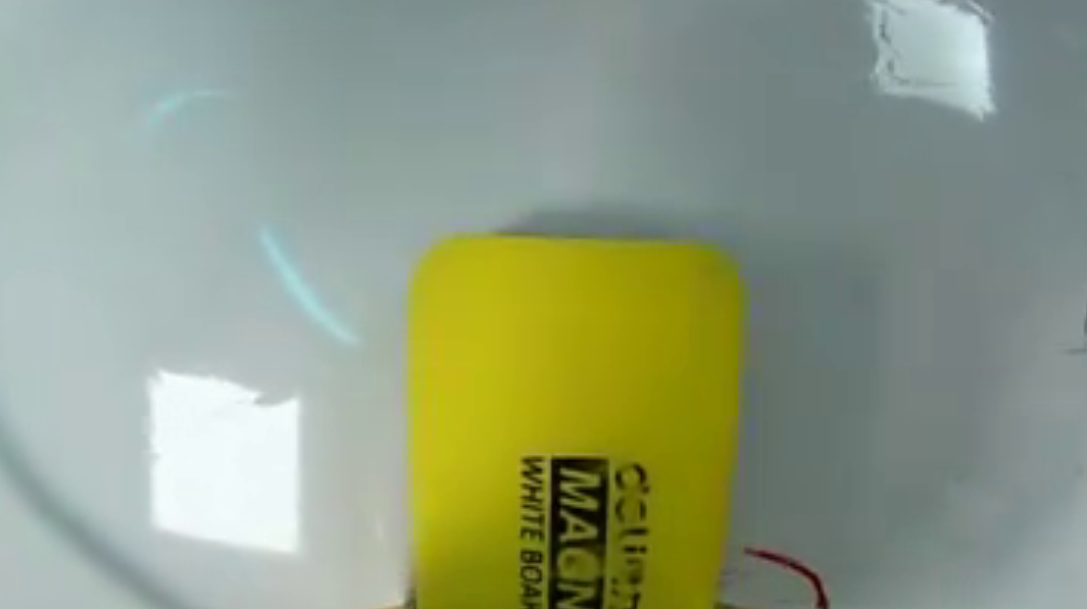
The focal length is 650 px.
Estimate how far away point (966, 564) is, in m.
0.126
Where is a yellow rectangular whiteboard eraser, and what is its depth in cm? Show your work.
Position in the image: (574, 365)
Edge pixels: (414, 534), (724, 534)
Size in the image = 724 - 414 = 310 px
Actual size ≈ 4.4 cm
Depth = focal length × actual size / size in the image = 650 × 4.4 / 310 = 9.2 cm
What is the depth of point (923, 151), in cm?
12.2
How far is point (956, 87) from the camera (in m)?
0.122
